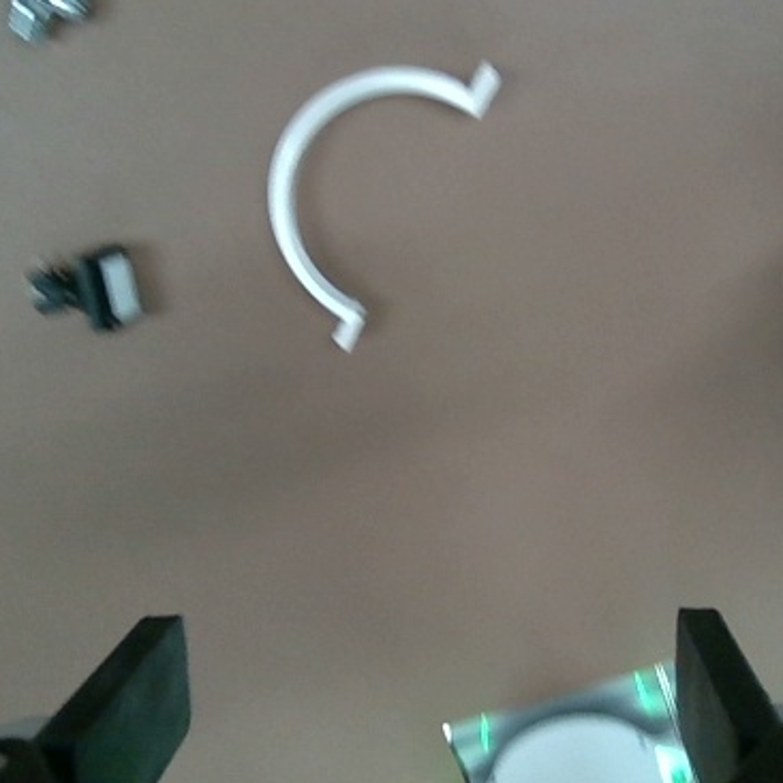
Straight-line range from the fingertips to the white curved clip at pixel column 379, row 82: 15 in.
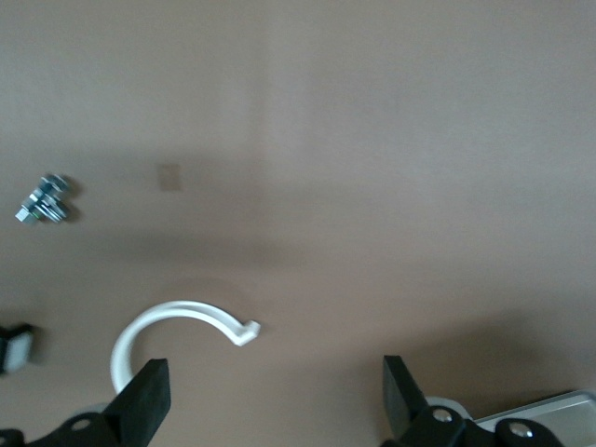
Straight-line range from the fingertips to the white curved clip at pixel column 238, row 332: 10 in.
